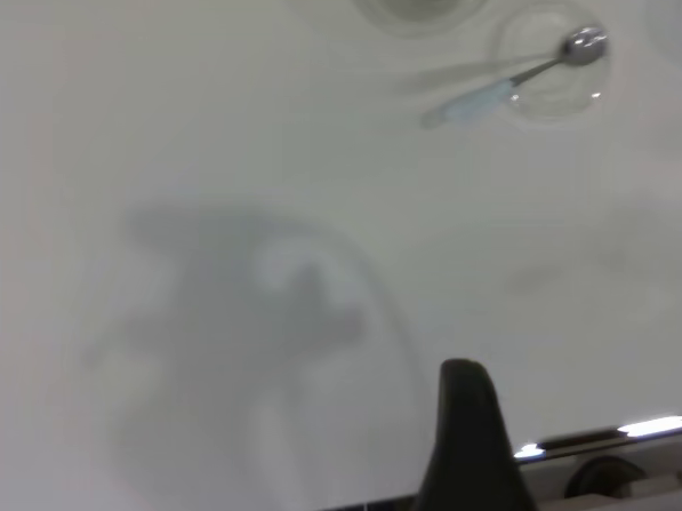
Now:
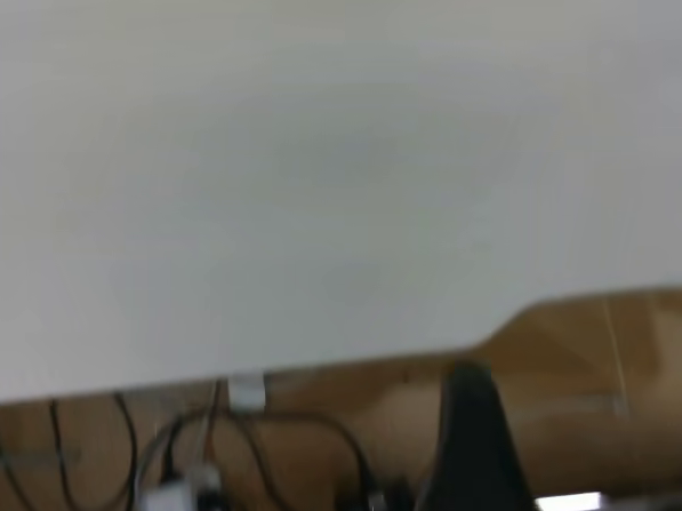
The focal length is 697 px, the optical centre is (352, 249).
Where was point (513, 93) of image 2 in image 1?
[524, 259]
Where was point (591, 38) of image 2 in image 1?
[592, 205]
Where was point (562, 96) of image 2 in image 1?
[566, 261]
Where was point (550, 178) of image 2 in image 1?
[553, 337]
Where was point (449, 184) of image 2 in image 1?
[468, 346]
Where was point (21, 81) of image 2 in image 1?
[56, 262]
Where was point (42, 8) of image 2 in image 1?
[67, 182]
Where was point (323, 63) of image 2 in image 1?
[352, 234]
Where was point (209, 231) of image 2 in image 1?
[256, 400]
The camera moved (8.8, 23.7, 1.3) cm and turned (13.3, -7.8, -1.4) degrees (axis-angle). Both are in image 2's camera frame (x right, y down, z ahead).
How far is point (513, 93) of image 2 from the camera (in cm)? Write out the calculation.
Match in image 1: (524, 259)
Lens distortion: small
With the camera's turn undone = (524, 259) rotated by (-13.3, 7.8, 1.4) degrees = (634, 435)
Disparity in y = 435 - 93 = 342 px
Pixels from centre = 435 - 249 = 186 px
Depth = (focal length * move down - pixels from centre * move ahead) / disparity = (697 * 23.7 - 186 * 1.3) / 342 = (16518.9 - 241.8) / 342 = 16277.1 / 342 = 47.6 cm
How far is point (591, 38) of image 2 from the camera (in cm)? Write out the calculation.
Match in image 1: (592, 205)
Lens distortion: small
With the camera's turn undone = (592, 205) rotated by (-13.3, 7.8, 1.4) degrees = (708, 378)
Disparity in y = 378 - 38 = 340 px
Pixels from centre = 378 - 249 = 129 px
Depth = (focal length * move down - pixels from centre * move ahead) / disparity = (697 * 23.7 - 129 * 1.3) / 340 = (16518.9 - 167.7) / 340 = 16351.2 / 340 = 48.1 cm
